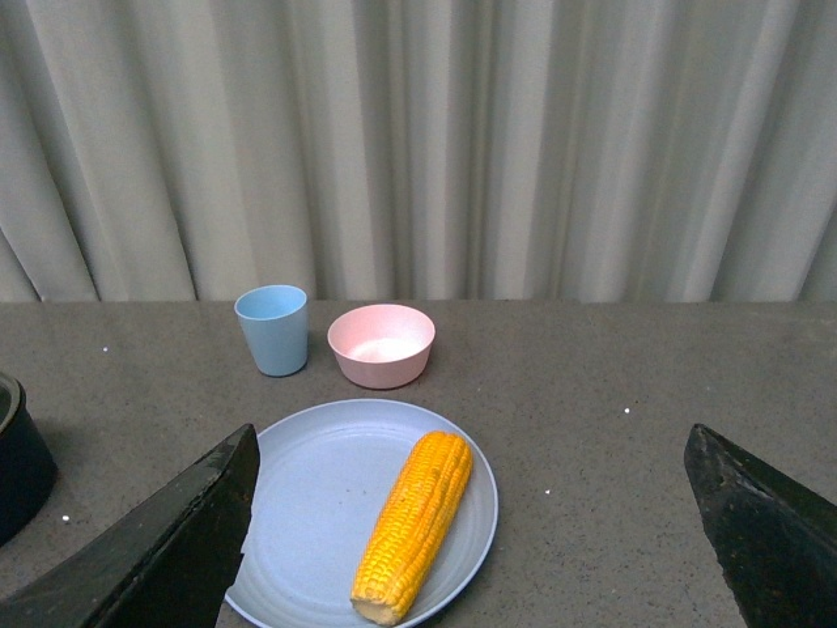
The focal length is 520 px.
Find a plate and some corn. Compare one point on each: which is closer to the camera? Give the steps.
Plate: at (332, 458), depth ≈ 46.5 cm
Corn: at (423, 503), depth ≈ 37.1 cm
Depths: 37.1 < 46.5
Closer to the camera: corn
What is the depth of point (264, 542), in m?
0.393
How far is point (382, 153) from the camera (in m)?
0.661
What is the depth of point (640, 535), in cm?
40.0
